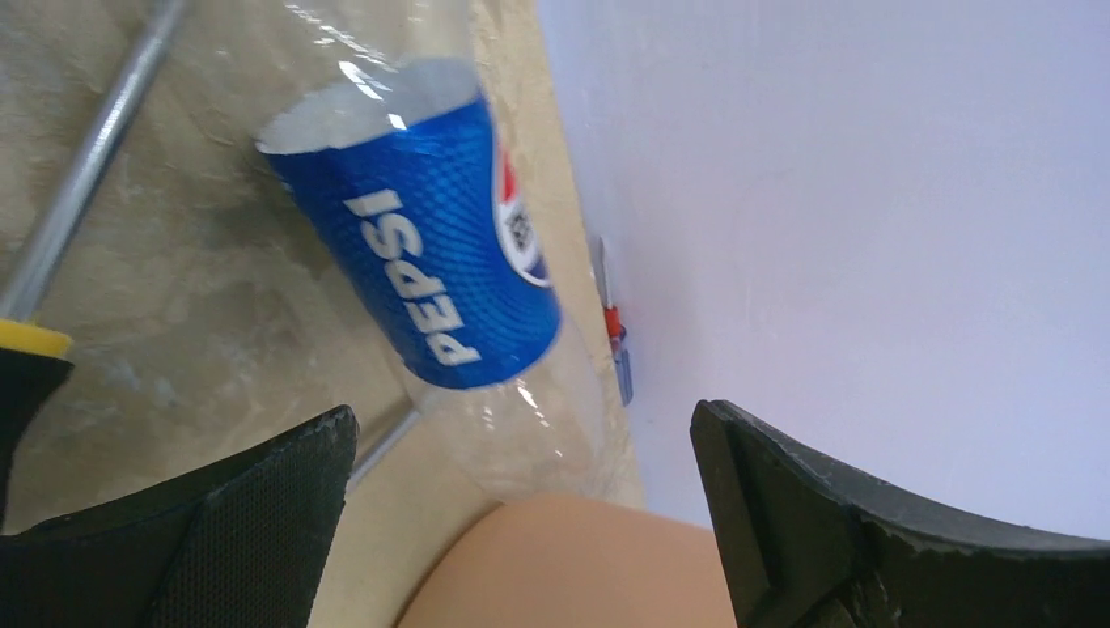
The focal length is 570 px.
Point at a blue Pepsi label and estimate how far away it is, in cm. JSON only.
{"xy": [406, 196], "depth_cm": 12.0}
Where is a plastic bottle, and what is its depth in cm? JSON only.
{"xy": [382, 153], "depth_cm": 11.4}
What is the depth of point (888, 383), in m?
0.36
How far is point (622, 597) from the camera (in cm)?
21.5
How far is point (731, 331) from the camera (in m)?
0.39
